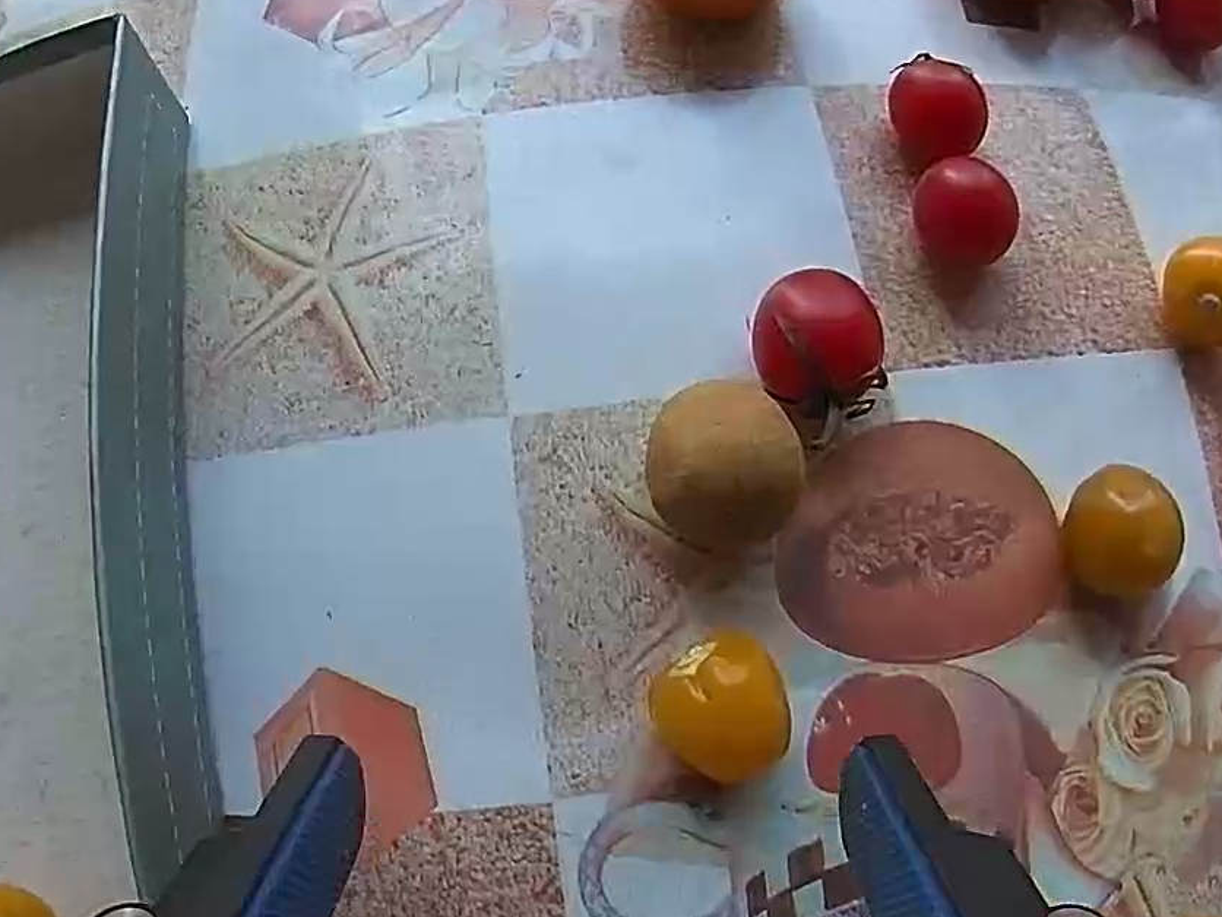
Operator: Based on the image, is the tan round fruit at <725, 457> more than 1 cm across? True or false?
Robot: True
Operator: Please state whether the yellow tomato at <718, 707> is down or up from the tan round fruit at <725, 457> in the image frame.
Robot: Down
Operator: Is the yellow tomato at <718, 707> too wide to fit in the gripper, which opens to 1 cm? True or false?
Robot: True
